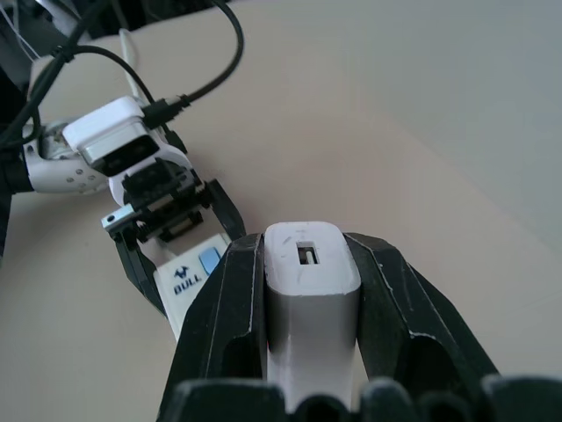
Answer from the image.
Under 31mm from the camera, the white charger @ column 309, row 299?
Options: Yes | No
No

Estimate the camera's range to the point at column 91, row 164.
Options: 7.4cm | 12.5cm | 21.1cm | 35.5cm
21.1cm

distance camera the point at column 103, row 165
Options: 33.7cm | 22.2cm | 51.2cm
22.2cm

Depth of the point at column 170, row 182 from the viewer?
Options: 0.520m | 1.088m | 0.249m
0.249m

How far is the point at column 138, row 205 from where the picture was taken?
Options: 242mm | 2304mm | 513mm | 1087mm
242mm

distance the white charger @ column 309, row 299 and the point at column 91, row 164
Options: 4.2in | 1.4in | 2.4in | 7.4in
7.4in

